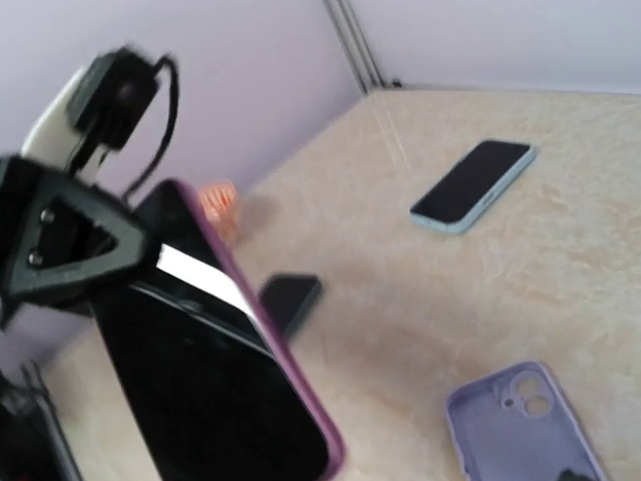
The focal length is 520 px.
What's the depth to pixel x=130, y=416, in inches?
19.8 inches
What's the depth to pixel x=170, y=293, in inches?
8.0 inches
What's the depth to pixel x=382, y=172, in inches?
26.1 inches
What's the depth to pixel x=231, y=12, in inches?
29.8 inches
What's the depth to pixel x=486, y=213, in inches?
20.0 inches
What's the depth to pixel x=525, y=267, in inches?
16.9 inches
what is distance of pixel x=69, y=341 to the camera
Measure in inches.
28.2 inches
